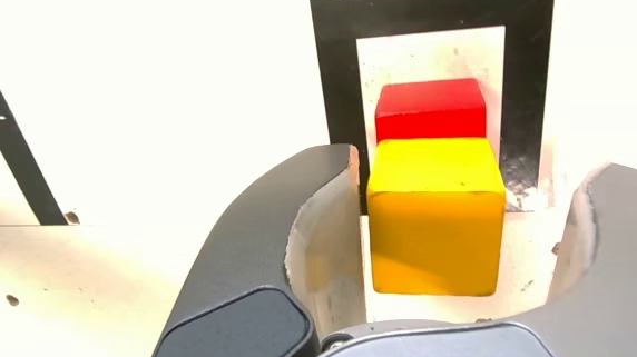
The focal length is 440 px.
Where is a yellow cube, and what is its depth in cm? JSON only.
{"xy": [437, 189], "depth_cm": 12.5}
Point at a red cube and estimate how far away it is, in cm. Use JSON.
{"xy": [447, 108], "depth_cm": 15.7}
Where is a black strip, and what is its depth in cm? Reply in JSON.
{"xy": [42, 199], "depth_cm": 25.3}
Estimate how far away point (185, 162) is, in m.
0.227
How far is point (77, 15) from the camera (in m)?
0.197
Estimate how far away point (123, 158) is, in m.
0.231
